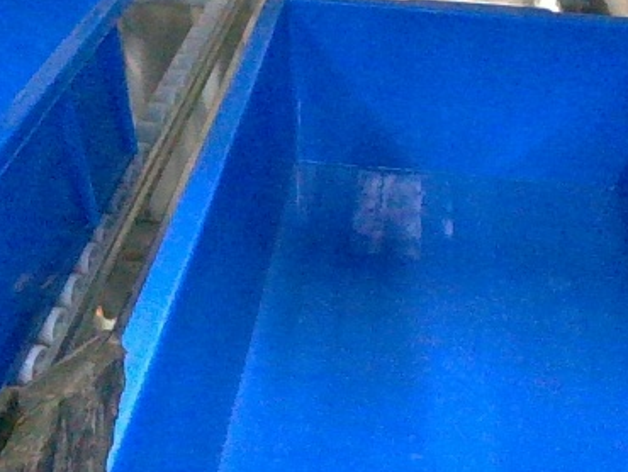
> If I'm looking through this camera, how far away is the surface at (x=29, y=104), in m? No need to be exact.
0.44
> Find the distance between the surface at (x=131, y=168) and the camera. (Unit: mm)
618
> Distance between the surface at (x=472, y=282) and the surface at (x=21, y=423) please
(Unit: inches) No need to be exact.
20
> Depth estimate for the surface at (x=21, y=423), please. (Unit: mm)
85
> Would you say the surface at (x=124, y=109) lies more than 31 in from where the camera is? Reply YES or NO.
NO
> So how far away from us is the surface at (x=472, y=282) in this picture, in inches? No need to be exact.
22
